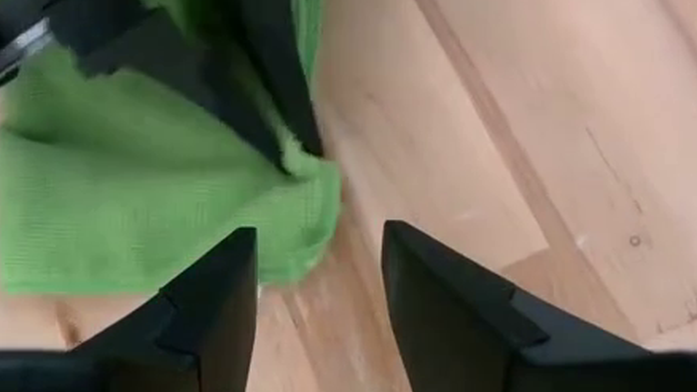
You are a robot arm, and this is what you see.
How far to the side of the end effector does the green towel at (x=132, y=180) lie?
Left: 2.6 inches
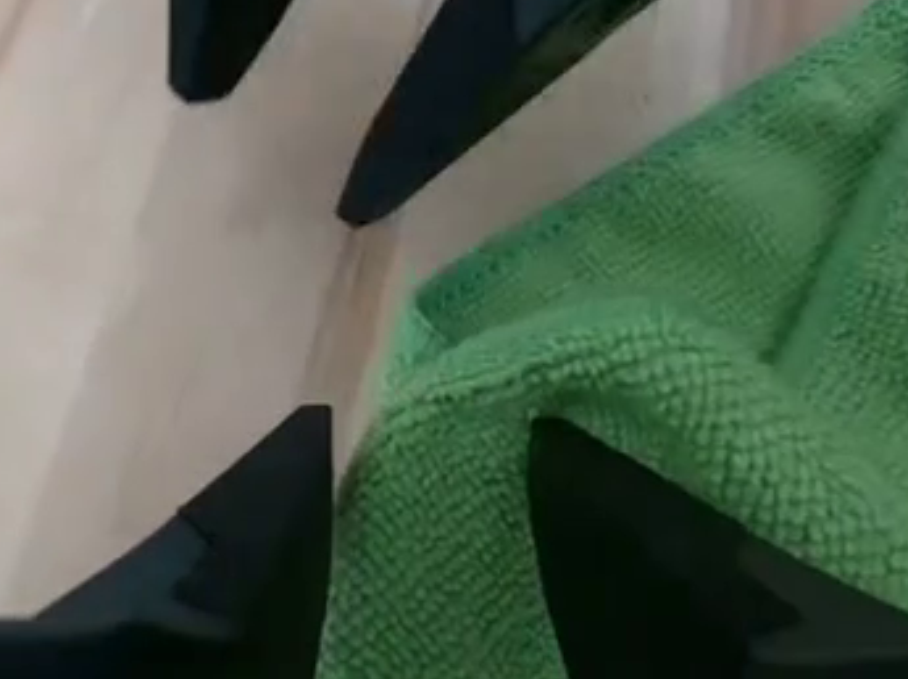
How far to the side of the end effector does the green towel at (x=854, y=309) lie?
Right: 2.7 inches
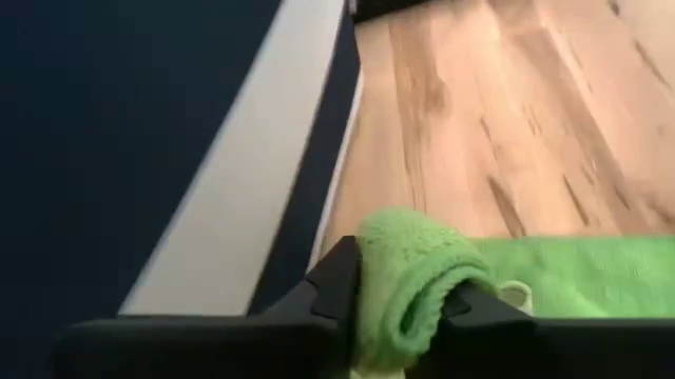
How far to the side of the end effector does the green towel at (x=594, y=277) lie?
Right: 5.2 inches
